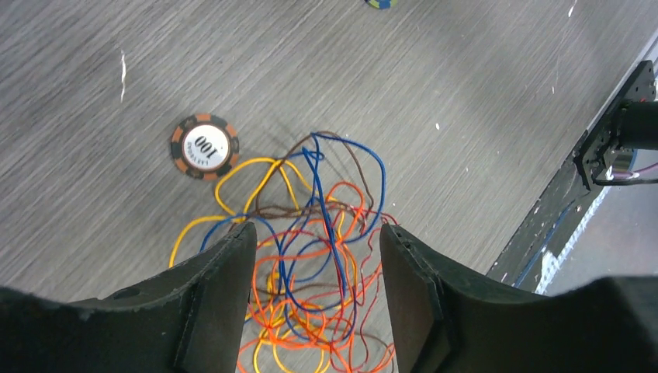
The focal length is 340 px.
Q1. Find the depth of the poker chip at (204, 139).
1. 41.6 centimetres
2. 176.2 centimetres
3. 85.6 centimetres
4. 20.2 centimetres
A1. 4.

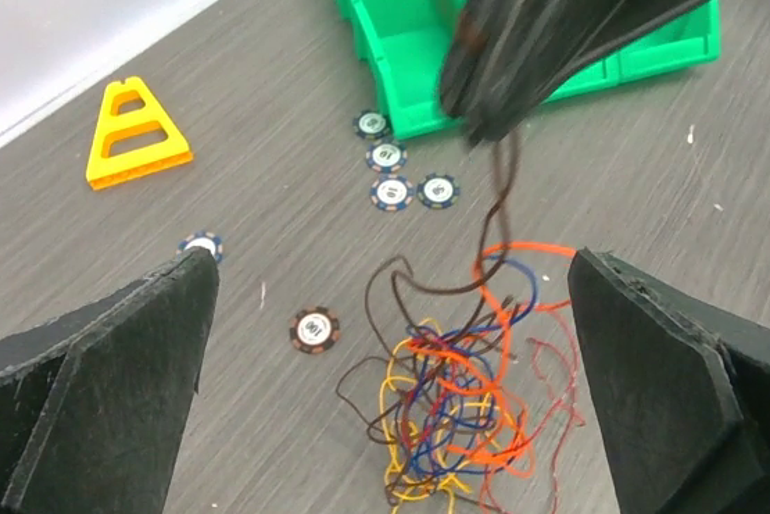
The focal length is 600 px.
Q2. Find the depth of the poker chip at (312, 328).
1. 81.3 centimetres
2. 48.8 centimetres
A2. 2.

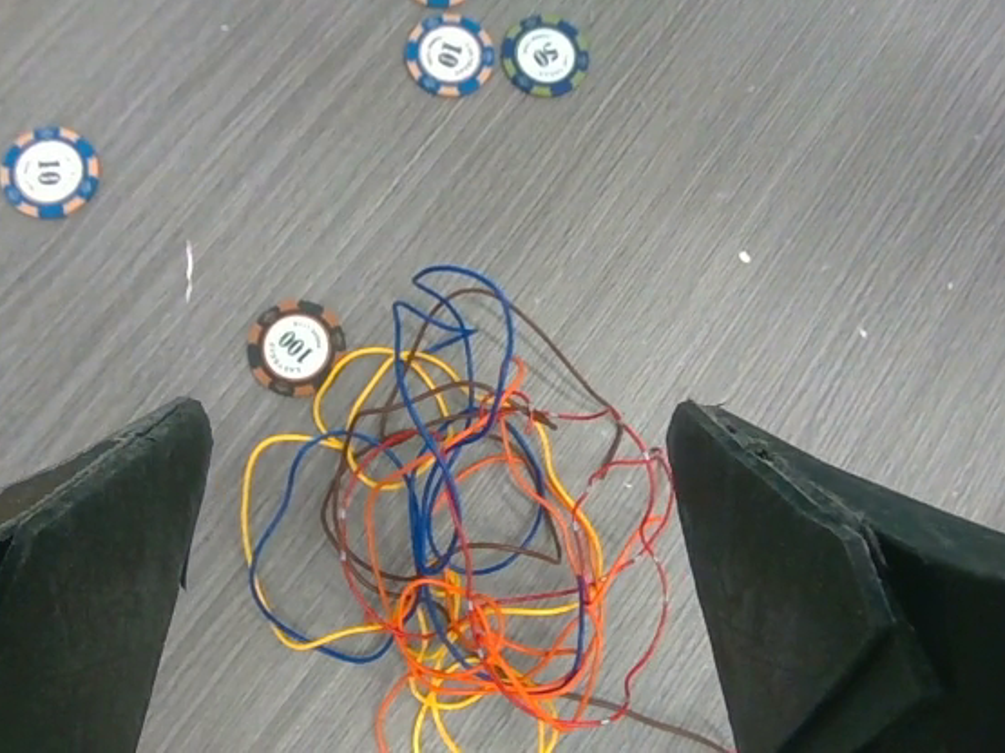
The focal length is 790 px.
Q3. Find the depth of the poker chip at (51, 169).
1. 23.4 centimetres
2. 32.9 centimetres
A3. 2.

